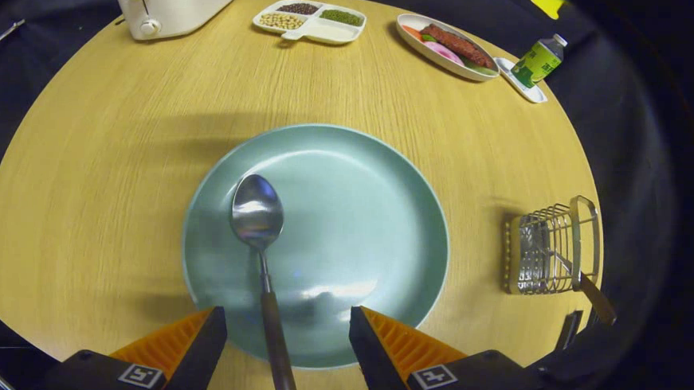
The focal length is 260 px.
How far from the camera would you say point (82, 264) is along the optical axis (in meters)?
0.13

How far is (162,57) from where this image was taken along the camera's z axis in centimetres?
24.2

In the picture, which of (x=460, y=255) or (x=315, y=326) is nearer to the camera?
(x=315, y=326)

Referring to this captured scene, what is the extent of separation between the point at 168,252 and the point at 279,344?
4.74 inches

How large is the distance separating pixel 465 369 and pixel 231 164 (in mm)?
203

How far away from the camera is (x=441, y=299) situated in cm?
21.4

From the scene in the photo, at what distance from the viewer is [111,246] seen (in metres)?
0.15

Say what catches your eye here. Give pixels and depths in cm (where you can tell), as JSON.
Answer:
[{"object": "wood-grain tabletop", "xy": [112, 179], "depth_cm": 17.1}, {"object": "wire cutlery holder", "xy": [549, 247]}, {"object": "brown handle", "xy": [598, 300]}, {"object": "small green bottle", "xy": [539, 60]}, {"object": "steel spoon", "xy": [264, 275], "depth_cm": 17.2}, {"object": "round pale-green plate", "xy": [367, 235], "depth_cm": 20.9}]

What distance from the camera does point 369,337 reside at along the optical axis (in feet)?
0.37

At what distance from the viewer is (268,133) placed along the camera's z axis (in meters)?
0.19

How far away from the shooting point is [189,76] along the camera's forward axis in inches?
9.35

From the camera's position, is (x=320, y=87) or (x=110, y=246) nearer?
(x=110, y=246)

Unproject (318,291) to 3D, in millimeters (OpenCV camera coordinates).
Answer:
(-19, 84, 184)

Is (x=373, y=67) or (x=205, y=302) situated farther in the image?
(x=373, y=67)

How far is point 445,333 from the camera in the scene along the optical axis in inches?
8.03

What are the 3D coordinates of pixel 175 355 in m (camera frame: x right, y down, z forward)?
(-0.067, 0.076, 0.070)

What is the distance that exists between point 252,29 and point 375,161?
0.30m

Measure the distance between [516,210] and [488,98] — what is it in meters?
0.22
